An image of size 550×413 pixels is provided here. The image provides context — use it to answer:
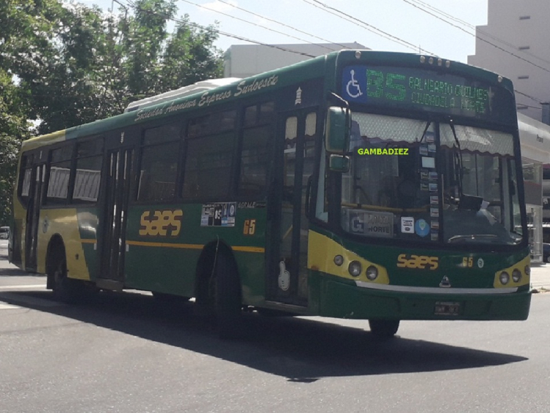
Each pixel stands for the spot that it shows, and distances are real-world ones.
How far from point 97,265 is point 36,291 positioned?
15.0ft

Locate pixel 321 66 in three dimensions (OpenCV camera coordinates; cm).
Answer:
(50, -149, 944)

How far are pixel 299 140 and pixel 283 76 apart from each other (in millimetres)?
875

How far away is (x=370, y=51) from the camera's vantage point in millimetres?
9446

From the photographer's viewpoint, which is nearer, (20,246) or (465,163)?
(465,163)

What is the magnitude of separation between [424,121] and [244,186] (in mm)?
2351

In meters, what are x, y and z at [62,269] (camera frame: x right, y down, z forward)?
(-3.73, 1.10, 15.50)

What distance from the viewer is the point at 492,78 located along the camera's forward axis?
33.4 ft

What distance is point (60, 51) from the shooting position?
32028 millimetres

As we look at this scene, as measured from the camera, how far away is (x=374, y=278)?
29.3 feet

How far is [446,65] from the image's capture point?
9837mm

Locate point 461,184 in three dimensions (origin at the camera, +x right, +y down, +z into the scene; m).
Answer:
(2.00, -0.23, 9.49)

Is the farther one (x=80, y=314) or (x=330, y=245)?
(x=80, y=314)

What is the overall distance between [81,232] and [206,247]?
4.36 metres

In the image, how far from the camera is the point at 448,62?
32.4 ft

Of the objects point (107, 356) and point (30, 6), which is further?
point (30, 6)

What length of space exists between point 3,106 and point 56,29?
11.8 ft

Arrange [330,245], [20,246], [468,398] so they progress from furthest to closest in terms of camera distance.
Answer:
[20,246] → [330,245] → [468,398]

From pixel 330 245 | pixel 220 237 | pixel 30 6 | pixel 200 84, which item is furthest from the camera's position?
pixel 30 6

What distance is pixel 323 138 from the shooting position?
9.22m

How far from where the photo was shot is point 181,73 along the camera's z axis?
3662 centimetres

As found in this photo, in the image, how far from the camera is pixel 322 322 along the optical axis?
43.3 ft

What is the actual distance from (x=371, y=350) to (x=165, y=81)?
26.7 meters
